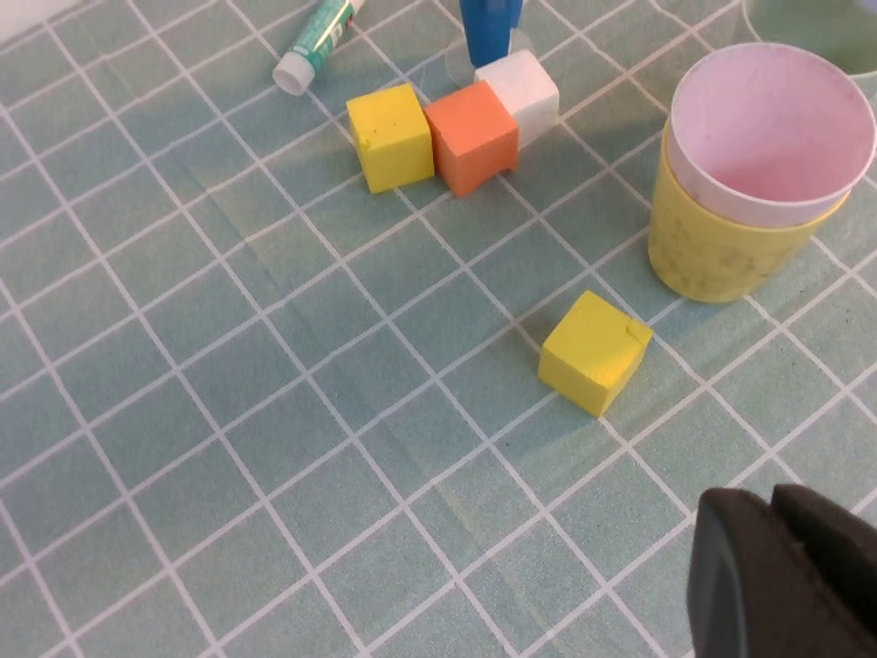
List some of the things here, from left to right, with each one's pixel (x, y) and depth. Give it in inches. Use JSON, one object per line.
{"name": "green tube", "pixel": [315, 44], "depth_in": 18.3}
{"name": "yellow cube", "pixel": [391, 130], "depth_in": 16.2}
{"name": "orange cube", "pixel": [474, 136], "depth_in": 16.1}
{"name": "white cube", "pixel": [520, 81], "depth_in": 17.0}
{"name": "yellow cube", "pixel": [596, 348], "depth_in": 14.1}
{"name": "yellow cup", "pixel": [700, 255], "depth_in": 13.9}
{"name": "pink cup", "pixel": [761, 135], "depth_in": 14.6}

